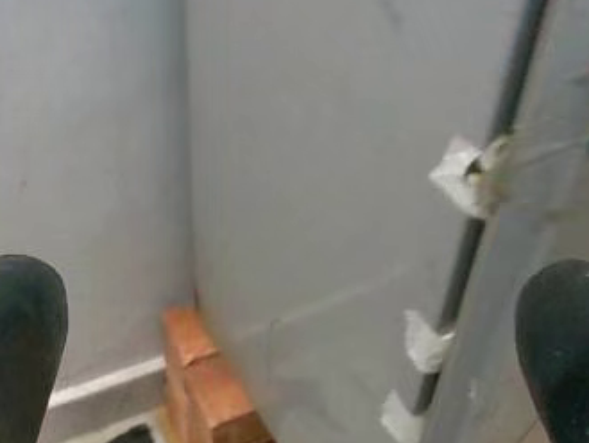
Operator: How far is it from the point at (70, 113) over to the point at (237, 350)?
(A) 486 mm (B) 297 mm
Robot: B
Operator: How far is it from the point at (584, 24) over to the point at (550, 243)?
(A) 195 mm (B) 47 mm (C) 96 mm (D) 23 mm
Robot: C
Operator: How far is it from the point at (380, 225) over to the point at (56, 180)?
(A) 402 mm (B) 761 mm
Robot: A
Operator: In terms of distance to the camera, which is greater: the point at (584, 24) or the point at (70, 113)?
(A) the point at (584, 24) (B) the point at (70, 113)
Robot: B
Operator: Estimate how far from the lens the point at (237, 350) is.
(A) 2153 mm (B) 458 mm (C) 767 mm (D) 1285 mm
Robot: C
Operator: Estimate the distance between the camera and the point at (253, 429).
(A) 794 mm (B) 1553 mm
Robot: A
